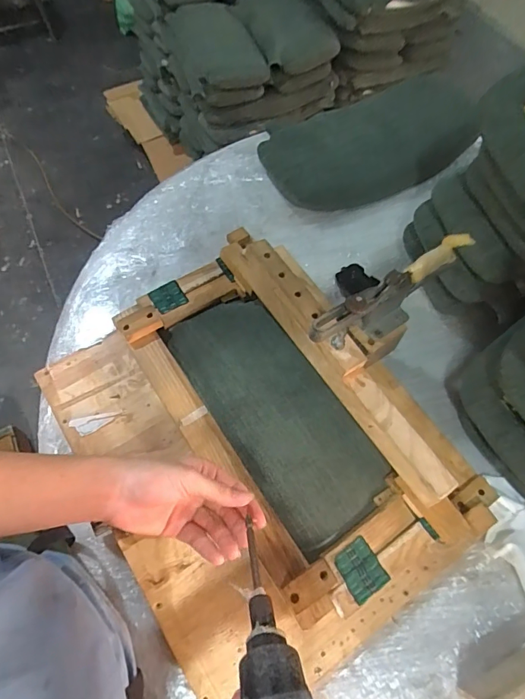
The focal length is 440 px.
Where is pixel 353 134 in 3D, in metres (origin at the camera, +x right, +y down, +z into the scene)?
(0.170, -0.403, 0.827)

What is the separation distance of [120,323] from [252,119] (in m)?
1.009

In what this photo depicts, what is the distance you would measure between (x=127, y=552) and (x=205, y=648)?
146 millimetres

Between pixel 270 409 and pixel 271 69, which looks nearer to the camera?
pixel 270 409

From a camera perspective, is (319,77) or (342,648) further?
(319,77)

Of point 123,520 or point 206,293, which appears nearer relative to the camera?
point 123,520

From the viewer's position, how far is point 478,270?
0.598 m

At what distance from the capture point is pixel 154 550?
557 millimetres

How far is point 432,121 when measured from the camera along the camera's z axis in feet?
2.663

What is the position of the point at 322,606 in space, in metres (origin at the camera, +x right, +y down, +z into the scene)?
(0.068, 0.291, 0.499)

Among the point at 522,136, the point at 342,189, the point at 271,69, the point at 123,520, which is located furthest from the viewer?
the point at 271,69

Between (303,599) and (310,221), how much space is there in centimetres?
60.9

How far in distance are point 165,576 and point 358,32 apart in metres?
1.417

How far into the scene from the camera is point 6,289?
1.769 meters

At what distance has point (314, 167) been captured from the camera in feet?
2.675

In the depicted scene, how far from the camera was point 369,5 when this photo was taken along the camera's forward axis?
120.1 centimetres

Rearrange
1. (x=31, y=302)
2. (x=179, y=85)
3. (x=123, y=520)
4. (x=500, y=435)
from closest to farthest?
(x=123, y=520)
(x=500, y=435)
(x=179, y=85)
(x=31, y=302)

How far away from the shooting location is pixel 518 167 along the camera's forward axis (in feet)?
1.588

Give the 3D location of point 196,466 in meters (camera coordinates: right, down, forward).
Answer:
(-0.066, 0.117, 0.441)

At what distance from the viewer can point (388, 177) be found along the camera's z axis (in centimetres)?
82.8

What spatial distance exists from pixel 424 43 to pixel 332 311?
51.82 inches

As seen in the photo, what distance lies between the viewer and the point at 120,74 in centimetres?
219.6

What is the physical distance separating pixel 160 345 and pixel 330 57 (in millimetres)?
1098
